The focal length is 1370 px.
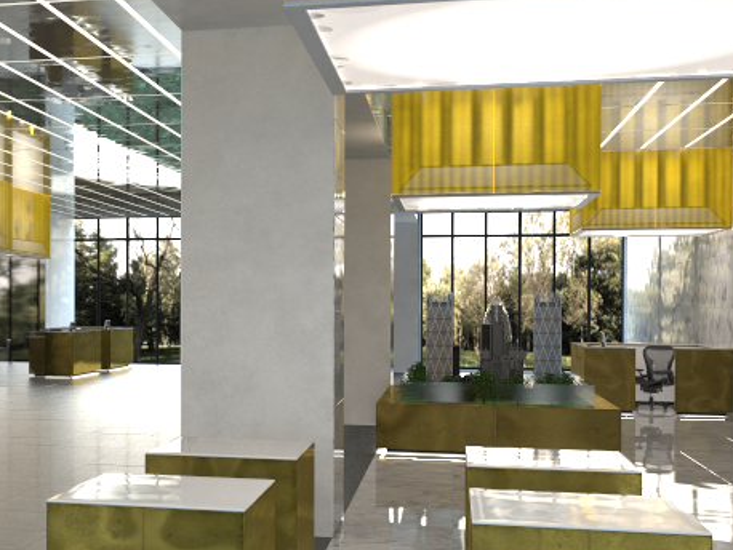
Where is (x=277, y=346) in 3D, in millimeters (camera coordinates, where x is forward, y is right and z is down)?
(14623, -936, 750)

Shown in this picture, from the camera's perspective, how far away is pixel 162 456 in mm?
11569

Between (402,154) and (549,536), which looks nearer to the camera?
(549,536)

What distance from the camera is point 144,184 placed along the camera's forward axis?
3957 centimetres

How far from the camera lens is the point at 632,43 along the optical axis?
9735 millimetres

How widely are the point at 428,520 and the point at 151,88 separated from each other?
9.26 metres

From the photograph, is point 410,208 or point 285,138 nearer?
point 285,138

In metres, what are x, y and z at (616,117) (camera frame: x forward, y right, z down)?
(27.25, 4.41, -2.88)

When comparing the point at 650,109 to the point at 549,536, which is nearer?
the point at 549,536

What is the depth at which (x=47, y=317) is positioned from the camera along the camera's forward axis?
50.5 meters

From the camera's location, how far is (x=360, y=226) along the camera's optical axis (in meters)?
28.4

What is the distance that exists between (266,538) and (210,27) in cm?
681

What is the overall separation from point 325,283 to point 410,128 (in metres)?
8.31

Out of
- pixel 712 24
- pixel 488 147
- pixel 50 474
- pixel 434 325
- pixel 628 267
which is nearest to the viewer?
pixel 712 24

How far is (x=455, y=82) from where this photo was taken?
11.1 m

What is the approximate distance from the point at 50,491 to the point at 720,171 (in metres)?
20.2

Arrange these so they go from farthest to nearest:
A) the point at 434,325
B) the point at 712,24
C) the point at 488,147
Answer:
the point at 434,325 > the point at 488,147 > the point at 712,24

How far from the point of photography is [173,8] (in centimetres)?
1361

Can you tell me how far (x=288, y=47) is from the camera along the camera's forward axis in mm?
14682

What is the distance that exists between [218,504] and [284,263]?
6.15 metres

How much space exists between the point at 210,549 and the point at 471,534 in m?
1.58

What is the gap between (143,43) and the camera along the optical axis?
1817 centimetres

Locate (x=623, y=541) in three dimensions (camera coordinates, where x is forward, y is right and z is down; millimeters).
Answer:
(8395, 1406, 1530)
